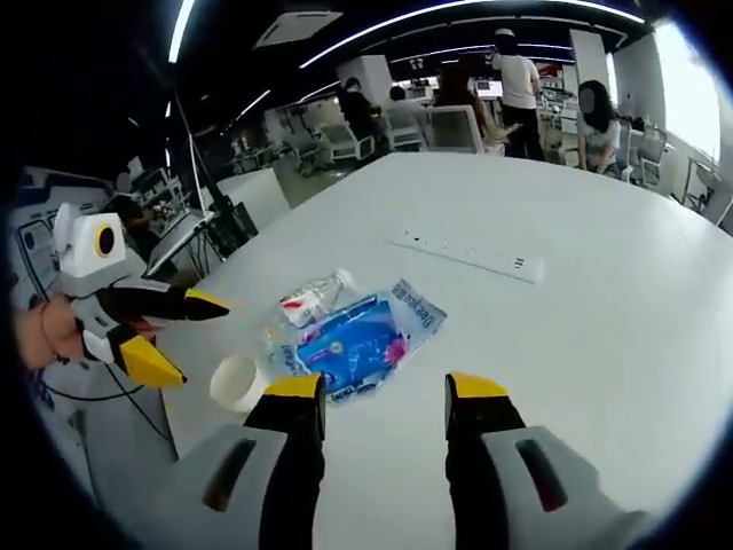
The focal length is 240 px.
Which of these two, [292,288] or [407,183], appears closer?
[292,288]

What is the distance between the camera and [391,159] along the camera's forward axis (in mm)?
975

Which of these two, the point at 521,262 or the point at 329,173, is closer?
the point at 521,262

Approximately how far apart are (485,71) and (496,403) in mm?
3508

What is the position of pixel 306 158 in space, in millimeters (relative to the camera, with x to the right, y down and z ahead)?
(-1520, -2229, 4458)

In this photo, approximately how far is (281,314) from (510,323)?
0.31 metres

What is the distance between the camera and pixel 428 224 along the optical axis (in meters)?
0.50

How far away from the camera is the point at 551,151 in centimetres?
212.4

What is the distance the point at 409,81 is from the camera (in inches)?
109.76

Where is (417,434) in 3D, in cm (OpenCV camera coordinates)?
(3.8, 17.3, 20.3)

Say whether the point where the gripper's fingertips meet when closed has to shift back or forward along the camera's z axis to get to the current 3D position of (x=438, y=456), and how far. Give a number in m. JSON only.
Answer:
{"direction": "forward", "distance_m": 0.051}

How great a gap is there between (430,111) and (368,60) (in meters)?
4.34

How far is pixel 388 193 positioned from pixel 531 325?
540 millimetres

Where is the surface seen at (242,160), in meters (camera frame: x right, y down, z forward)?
(-2.961, -2.273, 4.205)

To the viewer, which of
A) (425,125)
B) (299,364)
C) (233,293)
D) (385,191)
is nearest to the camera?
(299,364)

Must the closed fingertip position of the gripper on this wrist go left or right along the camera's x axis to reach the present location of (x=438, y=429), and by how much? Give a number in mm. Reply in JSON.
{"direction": "right", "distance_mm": 48}

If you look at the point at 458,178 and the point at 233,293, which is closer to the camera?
the point at 233,293

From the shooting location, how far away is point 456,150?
4.725ft

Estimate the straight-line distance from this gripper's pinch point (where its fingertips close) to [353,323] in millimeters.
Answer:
166

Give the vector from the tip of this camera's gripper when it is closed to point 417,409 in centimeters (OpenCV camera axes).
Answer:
(2.9, 9.9, 9.8)

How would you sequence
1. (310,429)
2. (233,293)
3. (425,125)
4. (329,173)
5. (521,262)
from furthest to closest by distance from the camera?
(329,173), (425,125), (233,293), (521,262), (310,429)

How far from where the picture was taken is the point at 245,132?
4013 millimetres

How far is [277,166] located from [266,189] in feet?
10.96

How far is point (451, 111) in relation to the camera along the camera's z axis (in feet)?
3.96

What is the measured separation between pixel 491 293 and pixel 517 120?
2525 mm

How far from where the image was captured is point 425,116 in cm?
140.8

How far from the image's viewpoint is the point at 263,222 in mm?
1979
